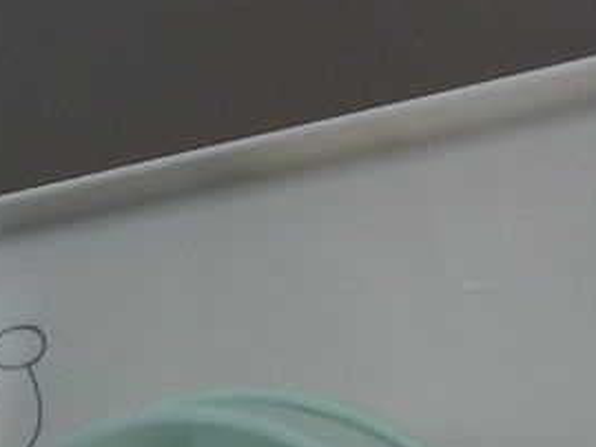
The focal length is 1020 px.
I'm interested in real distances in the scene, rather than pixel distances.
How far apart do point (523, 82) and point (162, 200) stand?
10.4 centimetres

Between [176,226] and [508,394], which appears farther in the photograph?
[176,226]

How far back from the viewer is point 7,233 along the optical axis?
30.3 cm

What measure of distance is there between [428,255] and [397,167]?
2.4cm

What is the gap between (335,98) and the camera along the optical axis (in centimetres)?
27.2

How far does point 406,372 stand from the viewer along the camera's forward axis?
0.263 metres

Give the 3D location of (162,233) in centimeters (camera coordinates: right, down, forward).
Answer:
(-3.7, 0.3, 28.7)

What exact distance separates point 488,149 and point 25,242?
0.136 metres

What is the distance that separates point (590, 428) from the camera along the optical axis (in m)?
0.246

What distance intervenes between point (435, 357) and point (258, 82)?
8.8 centimetres

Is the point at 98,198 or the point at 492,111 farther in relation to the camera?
the point at 98,198

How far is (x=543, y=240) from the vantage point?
0.251 meters

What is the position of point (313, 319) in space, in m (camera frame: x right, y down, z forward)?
(0.004, 0.026, 0.272)

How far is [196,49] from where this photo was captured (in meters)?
0.286

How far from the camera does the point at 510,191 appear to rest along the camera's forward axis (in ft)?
0.834

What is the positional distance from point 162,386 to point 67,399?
30 mm

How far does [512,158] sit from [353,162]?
42mm

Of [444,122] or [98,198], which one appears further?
[98,198]

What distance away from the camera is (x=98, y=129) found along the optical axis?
29.6 centimetres

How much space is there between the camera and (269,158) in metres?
0.274

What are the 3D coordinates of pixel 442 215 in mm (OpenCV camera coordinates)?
(37, -2, 260)
